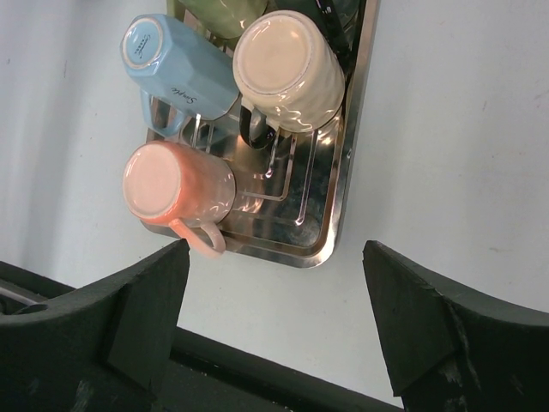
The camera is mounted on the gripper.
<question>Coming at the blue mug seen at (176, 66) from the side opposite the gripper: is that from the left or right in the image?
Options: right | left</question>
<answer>left</answer>
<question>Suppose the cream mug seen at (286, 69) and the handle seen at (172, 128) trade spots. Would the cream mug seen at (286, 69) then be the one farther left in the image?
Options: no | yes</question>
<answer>yes</answer>
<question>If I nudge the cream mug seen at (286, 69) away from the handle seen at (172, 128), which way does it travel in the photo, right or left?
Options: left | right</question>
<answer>right</answer>
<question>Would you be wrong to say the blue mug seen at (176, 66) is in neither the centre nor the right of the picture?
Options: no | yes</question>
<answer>no</answer>
